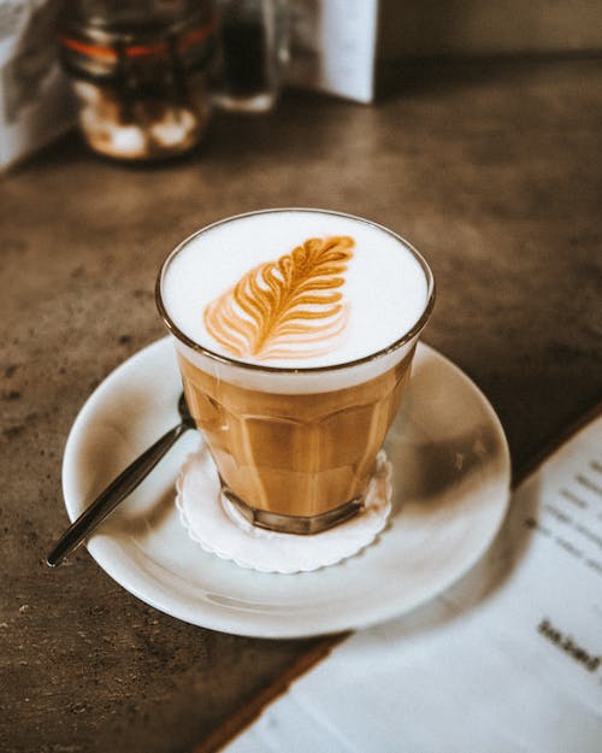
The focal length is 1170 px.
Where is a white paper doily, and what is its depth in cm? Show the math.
Position in the image: (267, 543)
Endpoints: (181, 515), (378, 531)
Size in pixels = √((378 - 181)² + (531 - 515)²) = 198 px
True size ≈ 6.9 cm
Depth = focal length · true size / size in pixels = 1170 · 6.9 / 198 = 40.8 cm
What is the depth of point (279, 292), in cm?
40.5
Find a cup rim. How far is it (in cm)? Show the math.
Position in the image: (295, 369)
Endpoints: (155, 299), (432, 301)
Size in pixels = √((432 - 155)² + (301 - 299)²) = 277 px
True size ≈ 8.9 cm
Depth = focal length · true size / size in pixels = 1170 · 8.9 / 277 = 37.6 cm
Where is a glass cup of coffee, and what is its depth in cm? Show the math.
Position in the image: (294, 353)
Endpoints: (294, 209), (294, 531)
Size in pixels = 531 - 209 = 322 px
True size ≈ 11.0 cm
Depth = focal length · true size / size in pixels = 1170 · 11.0 / 322 = 40.0 cm
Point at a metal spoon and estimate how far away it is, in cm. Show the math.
Position in the image: (119, 488)
Endpoints: (48, 564), (189, 411)
Size in pixels = √((189 - 48)² + (564 - 411)²) = 208 px
True size ≈ 7.1 cm
Depth = focal length · true size / size in pixels = 1170 · 7.1 / 208 = 39.9 cm
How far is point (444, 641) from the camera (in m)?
0.380
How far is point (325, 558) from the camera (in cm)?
39.6
